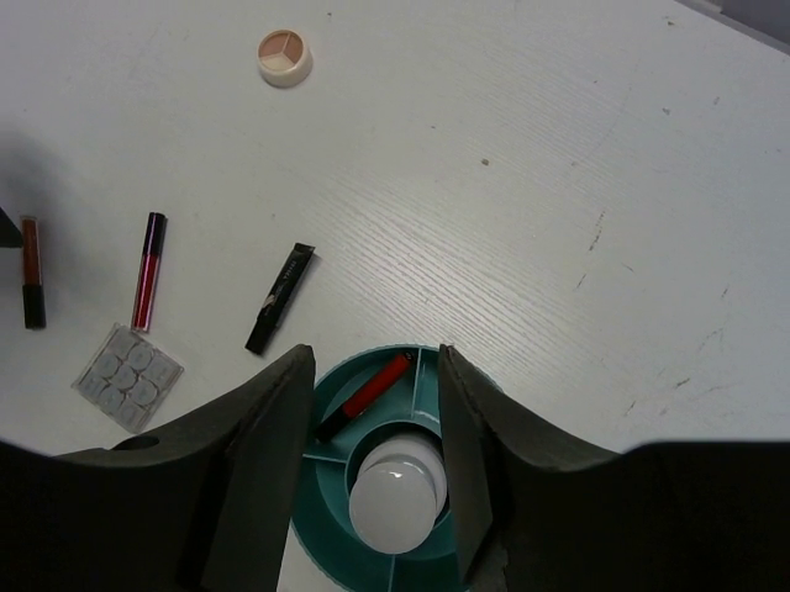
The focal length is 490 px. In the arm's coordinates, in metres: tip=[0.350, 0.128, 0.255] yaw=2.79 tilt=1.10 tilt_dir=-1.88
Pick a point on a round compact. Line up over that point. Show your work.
Round compact: pixel (284, 49)
Going straight down, the gripper lands at: (410, 385)
Offset right in the picture ≈ -0.115 m
Offset up in the picture ≈ 0.298 m
Picture right, in the arm's axes = (cos(yaw), sin(yaw)) = (cos(2.79), sin(2.79)) = (-0.939, 0.344)
Picture up, in the arm's axes = (-sin(yaw), cos(yaw)) = (-0.344, -0.939)
Move = offset right * picture right + offset up * picture up = -0.115 * (-0.939, 0.344) + 0.298 * (-0.344, -0.939) = (0.005, -0.319) m
Target = tip + move = (0.350, 0.128) + (0.005, -0.319) = (0.355, -0.191) m
Distance to move = sqrt(0.005^2 + (-0.319)^2) = 0.319 m
Lined up already (within 0.02 m)? 0.319 >= 0.02, so no
